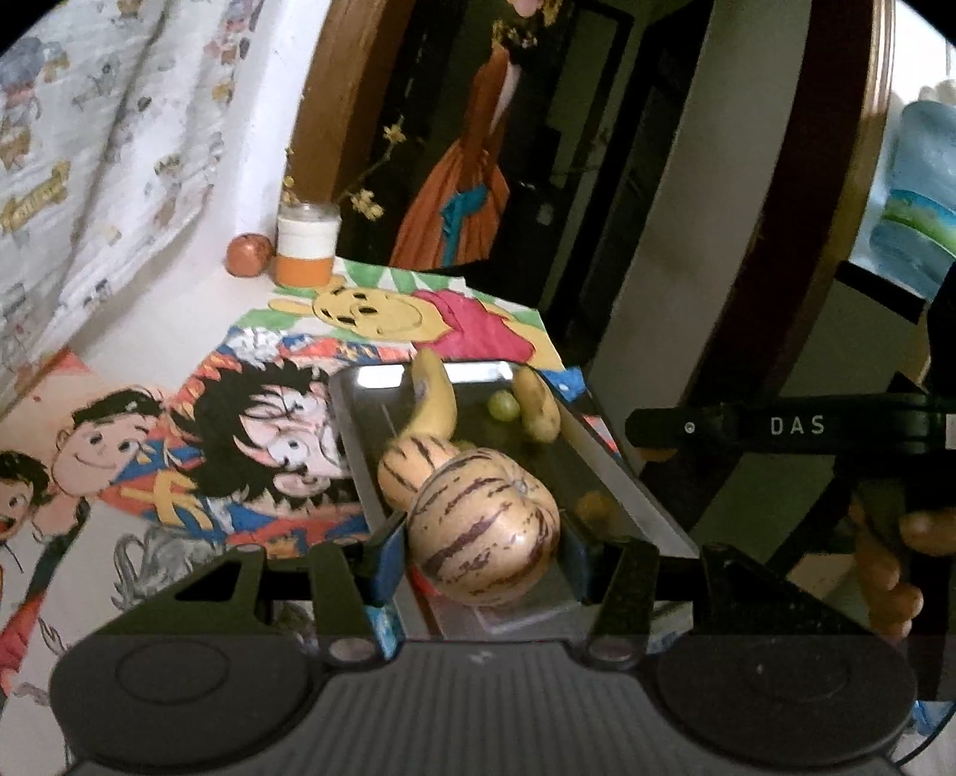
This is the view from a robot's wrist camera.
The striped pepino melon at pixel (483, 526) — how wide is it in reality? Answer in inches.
A gripper closing on the striped pepino melon at pixel (483, 526) needs an opening of about 1.9 in.

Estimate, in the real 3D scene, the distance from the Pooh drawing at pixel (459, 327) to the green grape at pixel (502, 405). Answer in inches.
A string stretched from the Pooh drawing at pixel (459, 327) to the green grape at pixel (502, 405) would measure 8.3 in.

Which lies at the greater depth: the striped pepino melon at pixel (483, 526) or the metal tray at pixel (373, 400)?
Comparing the metal tray at pixel (373, 400) and the striped pepino melon at pixel (483, 526), the more distant object is the metal tray.

